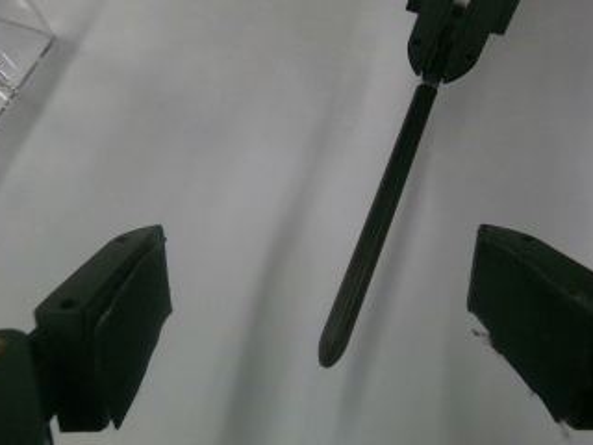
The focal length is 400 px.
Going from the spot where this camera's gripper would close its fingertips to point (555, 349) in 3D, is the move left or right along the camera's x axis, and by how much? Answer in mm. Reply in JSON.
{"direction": "right", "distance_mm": 41}

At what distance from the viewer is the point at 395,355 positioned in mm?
165

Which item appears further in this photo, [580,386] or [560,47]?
[560,47]

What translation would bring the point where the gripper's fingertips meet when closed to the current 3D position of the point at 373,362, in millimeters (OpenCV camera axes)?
(26, 49, 50)

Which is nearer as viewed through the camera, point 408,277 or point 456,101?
point 408,277

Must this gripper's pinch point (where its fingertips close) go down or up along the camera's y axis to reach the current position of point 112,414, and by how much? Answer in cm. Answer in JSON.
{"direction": "down", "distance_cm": 2.5}

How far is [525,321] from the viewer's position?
0.079m

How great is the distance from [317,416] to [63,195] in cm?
15.2

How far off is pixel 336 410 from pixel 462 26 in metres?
0.147

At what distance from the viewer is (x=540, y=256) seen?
0.080 metres

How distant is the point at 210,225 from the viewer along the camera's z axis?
0.184m

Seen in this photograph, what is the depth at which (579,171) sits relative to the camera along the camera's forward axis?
198 millimetres

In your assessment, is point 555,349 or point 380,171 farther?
point 380,171

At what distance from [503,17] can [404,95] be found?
75mm

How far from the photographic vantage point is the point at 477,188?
19.4cm

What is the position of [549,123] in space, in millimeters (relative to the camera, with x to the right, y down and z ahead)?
(128, -50, 208)

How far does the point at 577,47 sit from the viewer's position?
0.741ft

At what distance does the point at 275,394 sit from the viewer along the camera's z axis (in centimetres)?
15.9

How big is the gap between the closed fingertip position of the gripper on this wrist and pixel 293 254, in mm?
66

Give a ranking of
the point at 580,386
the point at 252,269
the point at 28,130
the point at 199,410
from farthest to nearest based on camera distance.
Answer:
the point at 28,130, the point at 252,269, the point at 199,410, the point at 580,386

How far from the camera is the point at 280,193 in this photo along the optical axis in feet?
0.624

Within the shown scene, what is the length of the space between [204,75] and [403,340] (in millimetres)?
165

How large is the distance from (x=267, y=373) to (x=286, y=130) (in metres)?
0.115

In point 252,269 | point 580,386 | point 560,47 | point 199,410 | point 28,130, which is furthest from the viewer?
point 560,47

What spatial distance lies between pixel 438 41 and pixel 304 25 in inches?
4.22

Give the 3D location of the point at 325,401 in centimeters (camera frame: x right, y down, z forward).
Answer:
(1.1, 7.0, 15.8)

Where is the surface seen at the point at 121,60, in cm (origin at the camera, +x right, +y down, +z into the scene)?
(-9.7, -8.9, 21.7)
